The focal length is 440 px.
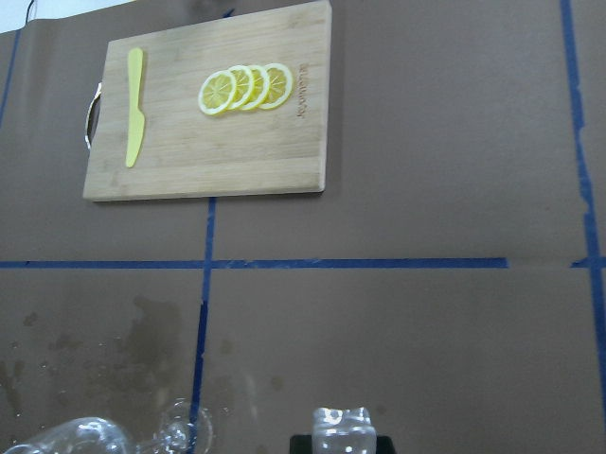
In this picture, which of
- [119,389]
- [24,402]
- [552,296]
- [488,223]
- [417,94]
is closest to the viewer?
[552,296]

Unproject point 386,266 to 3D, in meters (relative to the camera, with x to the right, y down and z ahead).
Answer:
(0.085, 0.042, 0.451)

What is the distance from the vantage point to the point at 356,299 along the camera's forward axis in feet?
1.49

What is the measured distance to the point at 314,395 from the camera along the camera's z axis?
0.44 meters

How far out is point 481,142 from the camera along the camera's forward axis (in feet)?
1.48

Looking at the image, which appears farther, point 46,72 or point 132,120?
point 46,72

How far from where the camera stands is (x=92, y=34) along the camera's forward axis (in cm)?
67.3

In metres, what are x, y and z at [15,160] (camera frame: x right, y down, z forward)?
(-0.438, -0.099, 0.663)

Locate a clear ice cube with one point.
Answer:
[343, 430]

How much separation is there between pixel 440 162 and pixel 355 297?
0.548ft

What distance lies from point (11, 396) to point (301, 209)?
0.45 m

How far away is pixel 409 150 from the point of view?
471mm

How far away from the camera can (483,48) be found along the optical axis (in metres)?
0.47

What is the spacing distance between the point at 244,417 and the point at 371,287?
0.19m

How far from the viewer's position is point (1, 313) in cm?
60.3

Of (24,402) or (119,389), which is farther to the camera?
(24,402)

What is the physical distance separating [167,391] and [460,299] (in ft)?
1.10

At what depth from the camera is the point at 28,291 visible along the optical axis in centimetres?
59.5
